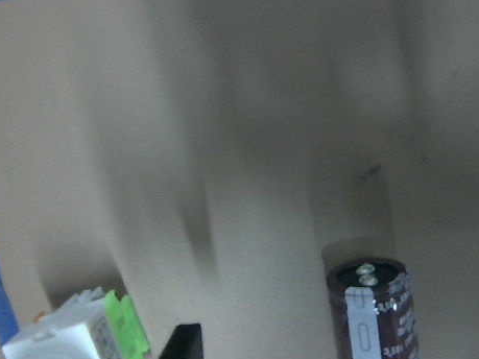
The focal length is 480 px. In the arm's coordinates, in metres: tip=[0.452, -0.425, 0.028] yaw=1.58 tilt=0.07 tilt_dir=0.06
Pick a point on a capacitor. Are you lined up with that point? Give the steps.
Capacitor: pixel (369, 290)
Where the gripper would land: (345, 329)
Error right in the image ≈ 0.008 m
Error up in the image ≈ 0.014 m
Image right, in the arm's axes = (cos(yaw), sin(yaw)) = (cos(1.58), sin(1.58)) = (-0.009, 1.000)
Image up, in the arm's axes = (-sin(yaw), cos(yaw)) = (-1.000, -0.009)
Move = error right · image right + error up · image up = 0.008 · (-0.009, 1.000) + 0.014 · (-1.000, -0.009) = (-0.014, 0.008) m
Goal = tip + move = (0.452, -0.425) + (-0.014, 0.008) = (0.438, -0.417) m
Length of the move = √((-0.014)² + 0.008²) = 0.016 m
Lined up (within 0.02 m)? 0.016 < 0.02, so yes
